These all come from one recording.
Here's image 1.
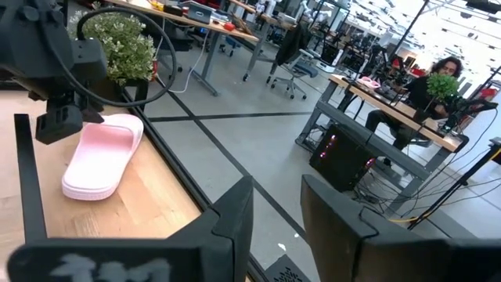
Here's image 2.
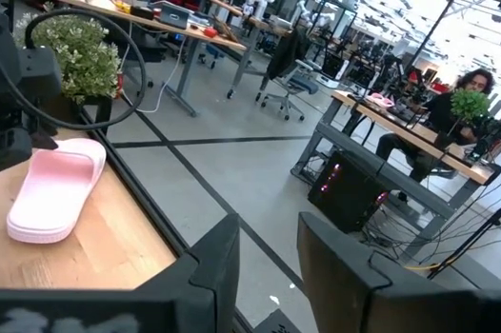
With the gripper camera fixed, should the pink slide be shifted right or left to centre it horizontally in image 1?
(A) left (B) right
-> B
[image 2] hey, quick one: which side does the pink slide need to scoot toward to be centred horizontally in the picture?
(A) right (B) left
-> A
